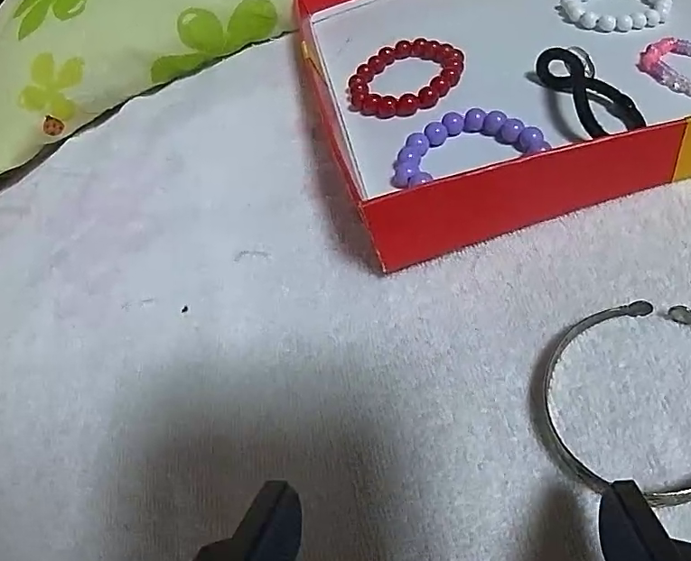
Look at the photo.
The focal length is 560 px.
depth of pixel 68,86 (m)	0.369
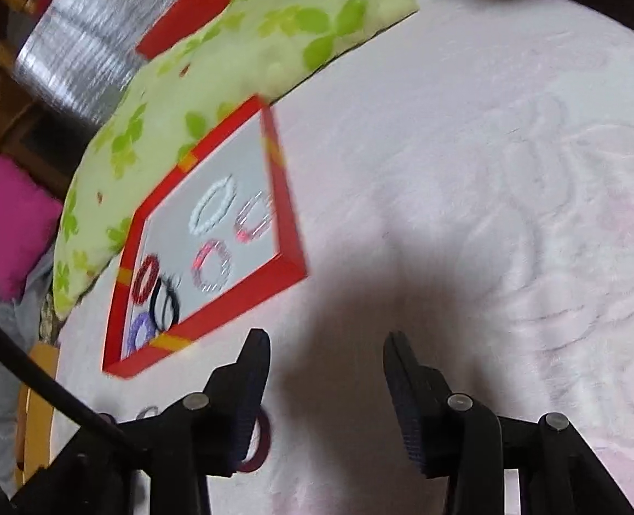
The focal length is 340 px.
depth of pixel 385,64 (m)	0.304
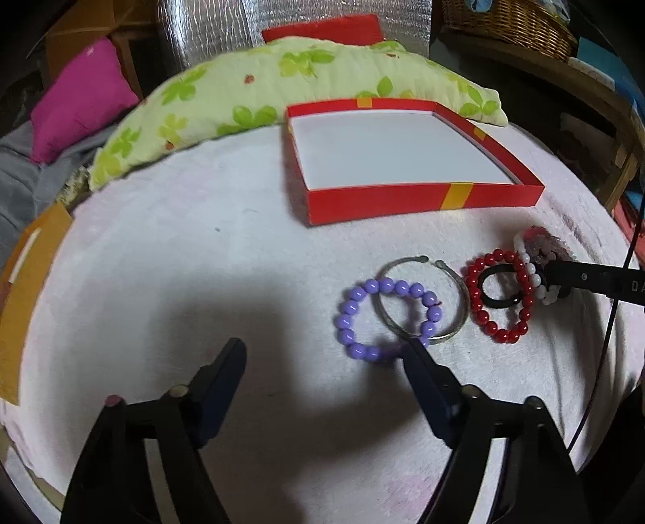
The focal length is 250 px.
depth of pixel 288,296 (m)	0.159
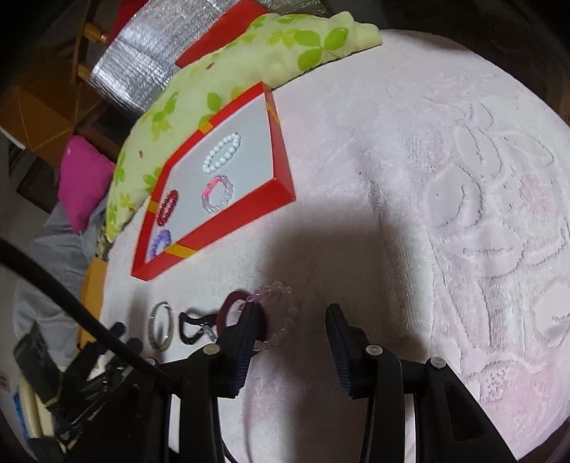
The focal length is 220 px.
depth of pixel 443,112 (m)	0.135
